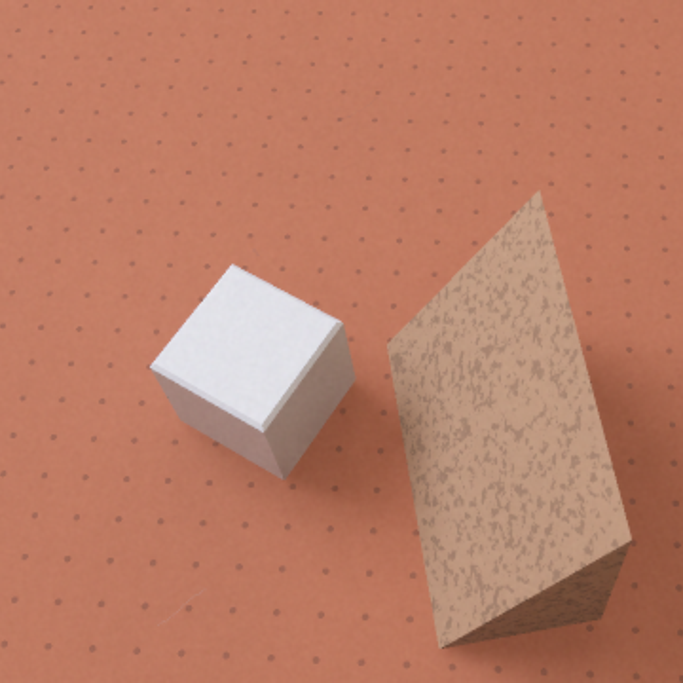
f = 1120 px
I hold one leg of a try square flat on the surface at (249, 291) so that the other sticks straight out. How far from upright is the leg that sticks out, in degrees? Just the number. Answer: 1
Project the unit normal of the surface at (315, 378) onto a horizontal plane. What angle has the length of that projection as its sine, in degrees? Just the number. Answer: 89
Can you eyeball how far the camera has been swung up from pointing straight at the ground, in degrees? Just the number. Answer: 29
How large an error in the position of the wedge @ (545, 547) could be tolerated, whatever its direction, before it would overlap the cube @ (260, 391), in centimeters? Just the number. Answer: 0.9
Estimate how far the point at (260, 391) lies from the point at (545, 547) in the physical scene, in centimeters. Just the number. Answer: 7.3
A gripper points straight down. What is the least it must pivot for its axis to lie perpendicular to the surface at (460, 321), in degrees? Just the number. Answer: 57
